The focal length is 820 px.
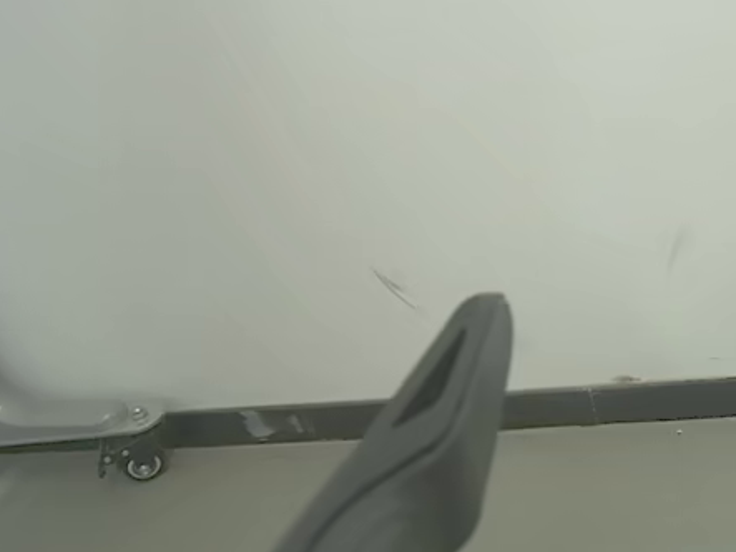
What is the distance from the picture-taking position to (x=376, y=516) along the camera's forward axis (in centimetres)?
8.2

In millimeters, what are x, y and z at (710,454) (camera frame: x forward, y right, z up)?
(722, 314, -166)

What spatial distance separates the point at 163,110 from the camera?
80.8 centimetres

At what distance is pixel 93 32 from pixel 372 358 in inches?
14.28

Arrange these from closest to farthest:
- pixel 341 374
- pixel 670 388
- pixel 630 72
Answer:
pixel 630 72, pixel 670 388, pixel 341 374

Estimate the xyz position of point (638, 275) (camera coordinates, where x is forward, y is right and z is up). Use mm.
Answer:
(707, 234, 5)

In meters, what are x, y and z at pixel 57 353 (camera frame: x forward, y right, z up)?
(1.023, -0.318, -0.086)

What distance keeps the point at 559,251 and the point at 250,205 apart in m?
0.284

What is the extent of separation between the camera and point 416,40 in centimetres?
68.1

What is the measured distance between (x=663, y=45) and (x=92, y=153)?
1.720ft

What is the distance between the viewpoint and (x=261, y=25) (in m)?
0.729

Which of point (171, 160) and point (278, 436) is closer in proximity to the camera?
point (171, 160)

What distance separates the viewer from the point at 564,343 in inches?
30.50

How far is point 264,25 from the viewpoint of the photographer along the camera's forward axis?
72.8 centimetres

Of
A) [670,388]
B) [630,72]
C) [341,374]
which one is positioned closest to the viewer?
[630,72]

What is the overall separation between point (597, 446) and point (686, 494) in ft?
0.375

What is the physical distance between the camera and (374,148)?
2.444 ft

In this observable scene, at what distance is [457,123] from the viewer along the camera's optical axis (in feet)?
2.305

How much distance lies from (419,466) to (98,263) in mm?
884

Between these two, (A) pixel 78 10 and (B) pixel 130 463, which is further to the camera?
(B) pixel 130 463

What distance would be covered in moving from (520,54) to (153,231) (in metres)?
0.409

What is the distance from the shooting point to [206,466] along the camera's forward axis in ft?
3.199

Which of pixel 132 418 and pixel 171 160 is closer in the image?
pixel 171 160
